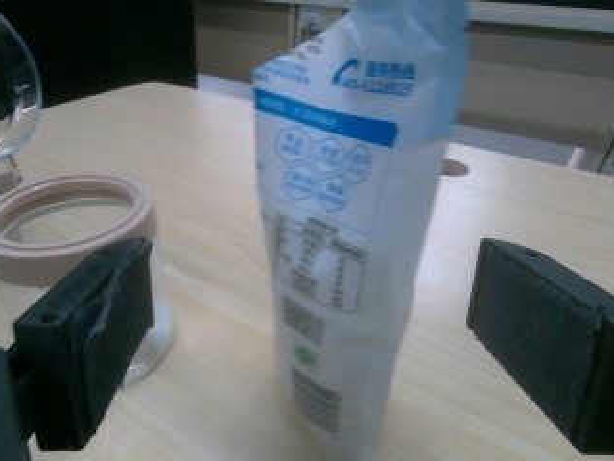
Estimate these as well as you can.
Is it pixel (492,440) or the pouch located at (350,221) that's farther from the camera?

pixel (492,440)

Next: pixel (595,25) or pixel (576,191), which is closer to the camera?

pixel (576,191)

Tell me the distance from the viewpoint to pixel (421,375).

about 23.5 centimeters

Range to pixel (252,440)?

about 19.7 centimeters

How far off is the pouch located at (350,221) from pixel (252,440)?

about 12.5 centimeters

